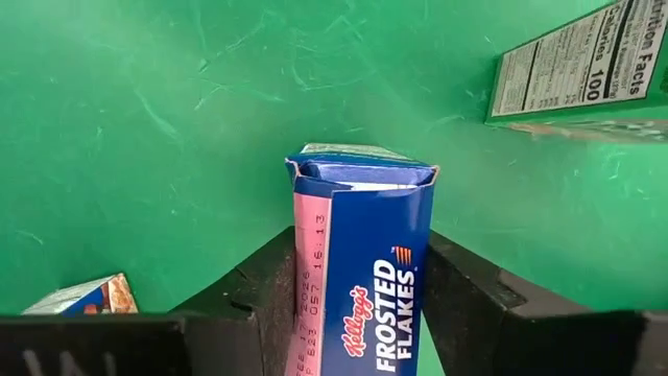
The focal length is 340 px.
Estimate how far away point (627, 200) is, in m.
0.208
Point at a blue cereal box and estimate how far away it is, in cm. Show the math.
Position in the image: (362, 196)
Endpoints: (297, 259), (424, 259)
Span in the image = 424 - 297 = 127 px
Actual span ~ 3.2 cm
Depth = focal length * actual span / span in the image = 340 * 3.2 / 127 = 8.6 cm
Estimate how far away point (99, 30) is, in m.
0.189
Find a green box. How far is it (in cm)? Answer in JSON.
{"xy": [582, 76], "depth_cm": 12.7}
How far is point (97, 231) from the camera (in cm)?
20.3
